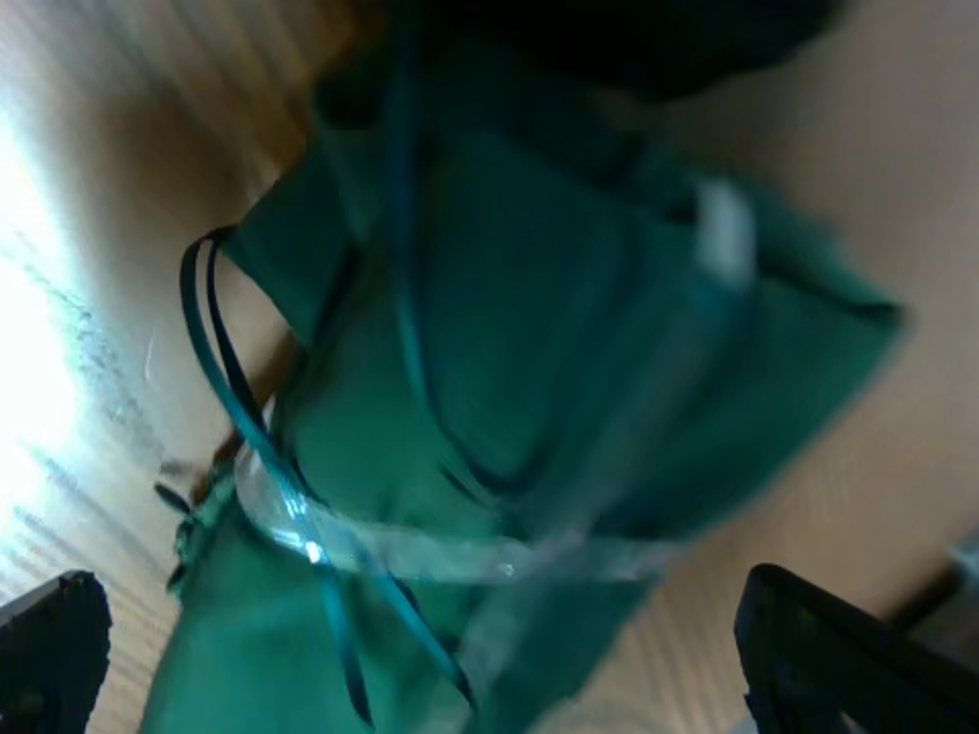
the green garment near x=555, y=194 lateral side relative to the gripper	Right.
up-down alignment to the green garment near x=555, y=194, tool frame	4.9 centimetres up.
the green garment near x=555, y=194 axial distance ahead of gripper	4.2 centimetres.
